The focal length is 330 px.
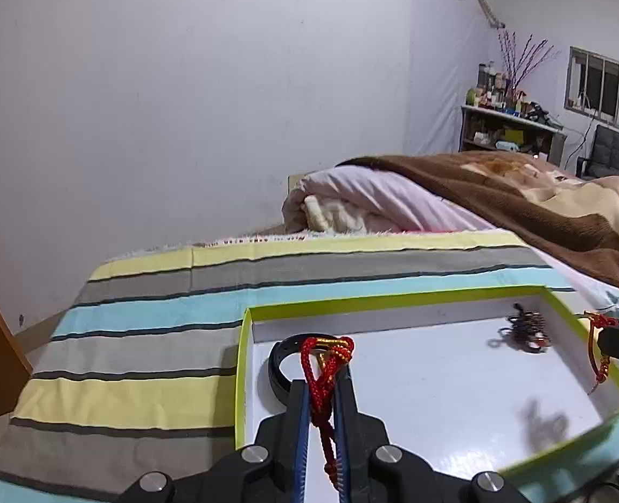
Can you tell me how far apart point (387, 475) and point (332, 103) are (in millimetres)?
1542

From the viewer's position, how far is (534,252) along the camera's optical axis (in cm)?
38.9

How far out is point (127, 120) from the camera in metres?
0.929

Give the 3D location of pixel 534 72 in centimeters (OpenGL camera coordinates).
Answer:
(165.9, 145.5, -182.9)

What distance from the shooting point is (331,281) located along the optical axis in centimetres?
32.2

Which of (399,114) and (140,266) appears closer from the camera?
(140,266)

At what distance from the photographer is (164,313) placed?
0.279 meters

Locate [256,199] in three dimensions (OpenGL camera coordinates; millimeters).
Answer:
(-222, 220, -1365)

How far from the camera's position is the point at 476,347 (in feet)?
0.776

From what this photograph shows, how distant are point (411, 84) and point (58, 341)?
1.963 metres

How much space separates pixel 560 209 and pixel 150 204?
49.05 inches

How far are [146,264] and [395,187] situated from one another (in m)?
0.456

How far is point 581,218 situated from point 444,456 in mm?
688

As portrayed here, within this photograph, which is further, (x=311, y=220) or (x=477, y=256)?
(x=311, y=220)

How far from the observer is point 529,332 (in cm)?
22.9

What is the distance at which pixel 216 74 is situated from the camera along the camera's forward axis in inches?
41.55

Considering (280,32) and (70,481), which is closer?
(70,481)

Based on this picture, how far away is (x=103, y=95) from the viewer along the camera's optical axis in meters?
0.841

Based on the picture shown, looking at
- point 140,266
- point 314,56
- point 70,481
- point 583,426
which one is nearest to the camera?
point 70,481

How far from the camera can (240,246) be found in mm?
388

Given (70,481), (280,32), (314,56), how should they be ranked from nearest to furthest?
1. (70,481)
2. (280,32)
3. (314,56)

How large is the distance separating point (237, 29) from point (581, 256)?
1.275m

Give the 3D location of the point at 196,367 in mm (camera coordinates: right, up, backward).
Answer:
(-85, -83, -224)
